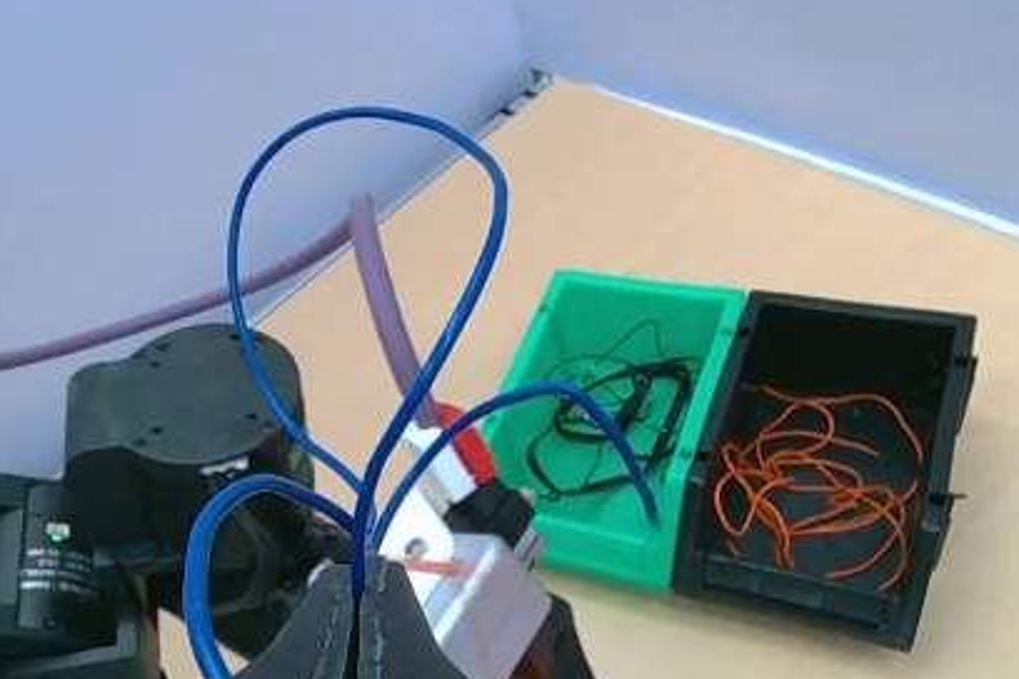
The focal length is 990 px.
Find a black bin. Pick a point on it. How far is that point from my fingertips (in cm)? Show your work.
Where the fingertips would meet: at (364, 586), depth ~ 14.9 cm
Black bin: at (857, 313), depth ~ 54.5 cm
Ahead = object depth - fingertip depth = 54.5 - 14.9 = 39.6 cm
Right of the fingertips ~ 26.0 cm
Down from the fingertips ~ -10.0 cm
Total distance = sqrt(ahead**2 + right**2 + down**2) = sqrt(39.6**2 + 26.0**2 + (-10.0)**2) = 48.4 cm
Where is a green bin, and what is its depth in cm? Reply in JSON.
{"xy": [595, 303], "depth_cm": 61.7}
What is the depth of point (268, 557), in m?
0.295
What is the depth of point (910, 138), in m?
0.667
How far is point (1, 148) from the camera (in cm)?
65.9
